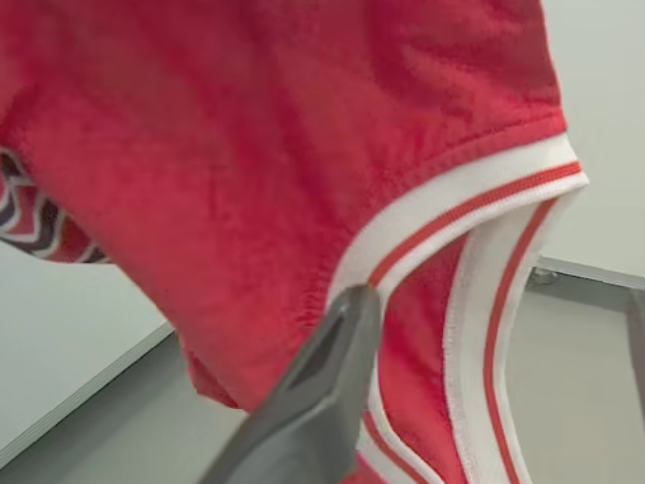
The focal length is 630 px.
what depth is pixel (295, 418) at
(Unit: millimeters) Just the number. 84
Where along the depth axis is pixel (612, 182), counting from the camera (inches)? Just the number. 26.3
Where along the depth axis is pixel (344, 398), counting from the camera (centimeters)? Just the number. 8.9
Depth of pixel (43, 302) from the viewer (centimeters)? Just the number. 69.2
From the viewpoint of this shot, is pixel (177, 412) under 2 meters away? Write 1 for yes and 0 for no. 1
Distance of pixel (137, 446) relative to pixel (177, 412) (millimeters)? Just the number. 55
